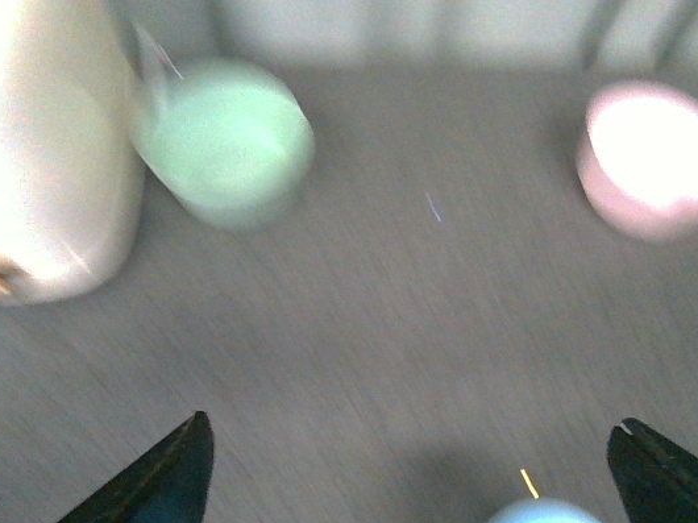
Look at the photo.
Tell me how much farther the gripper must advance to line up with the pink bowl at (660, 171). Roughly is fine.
About 35 centimetres along the axis.

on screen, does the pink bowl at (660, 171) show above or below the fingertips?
The pink bowl at (660, 171) appears above the fingertips in the picture.

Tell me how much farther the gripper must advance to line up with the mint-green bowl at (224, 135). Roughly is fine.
About 36 centimetres along the axis.

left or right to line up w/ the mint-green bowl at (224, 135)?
Left, that's it.

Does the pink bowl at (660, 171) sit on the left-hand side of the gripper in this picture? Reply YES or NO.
NO

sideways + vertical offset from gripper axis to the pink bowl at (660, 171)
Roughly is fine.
It's 24 centimetres right and 4 centimetres down in the gripper's frame.

